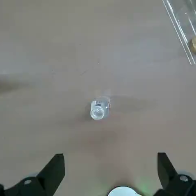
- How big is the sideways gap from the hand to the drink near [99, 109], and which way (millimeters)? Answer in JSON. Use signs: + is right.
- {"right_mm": -60}
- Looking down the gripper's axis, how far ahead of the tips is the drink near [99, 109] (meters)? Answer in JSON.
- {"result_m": 0.342}
